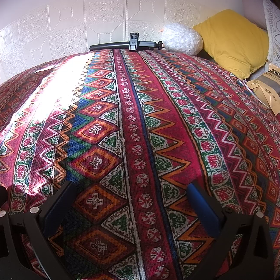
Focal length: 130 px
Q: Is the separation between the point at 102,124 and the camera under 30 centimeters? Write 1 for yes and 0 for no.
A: 1
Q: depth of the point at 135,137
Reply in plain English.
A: Estimated at 16.5 centimeters.
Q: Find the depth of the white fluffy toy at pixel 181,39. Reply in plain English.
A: Looks like 55.7 centimeters.
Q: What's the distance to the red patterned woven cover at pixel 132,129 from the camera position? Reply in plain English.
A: Looks like 17.3 centimeters.
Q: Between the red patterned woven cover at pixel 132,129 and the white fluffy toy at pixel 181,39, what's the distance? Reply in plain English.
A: Looks like 71.7 centimeters.
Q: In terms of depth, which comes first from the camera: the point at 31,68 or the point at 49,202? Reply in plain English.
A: Should be the point at 49,202.
